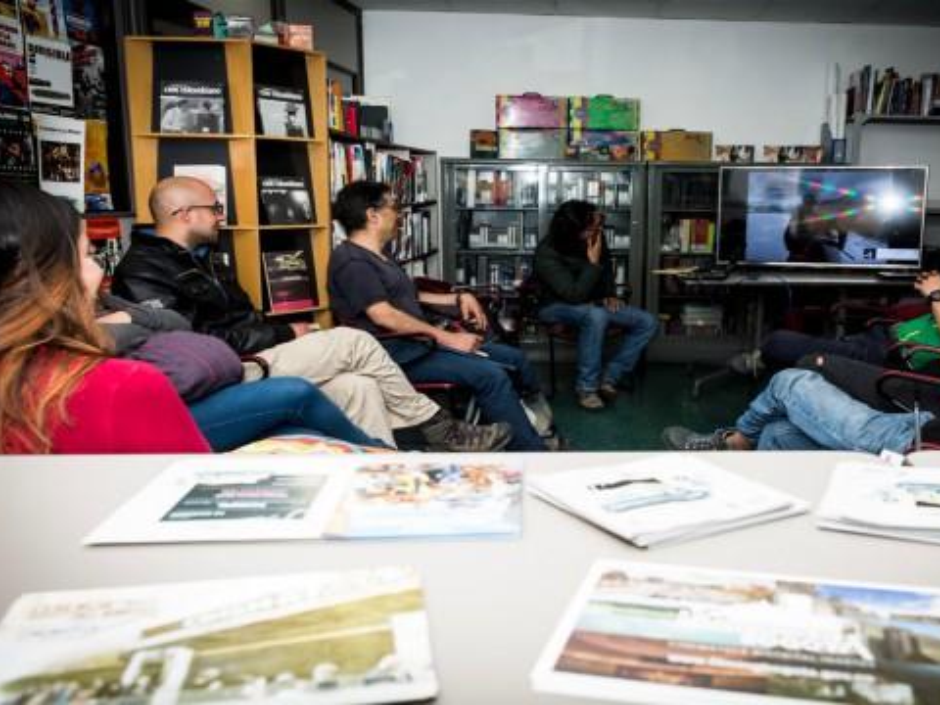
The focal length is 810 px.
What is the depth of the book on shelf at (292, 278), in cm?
352.0
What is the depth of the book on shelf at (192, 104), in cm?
320.7
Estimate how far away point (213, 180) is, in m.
3.28
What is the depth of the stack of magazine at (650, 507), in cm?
92.2
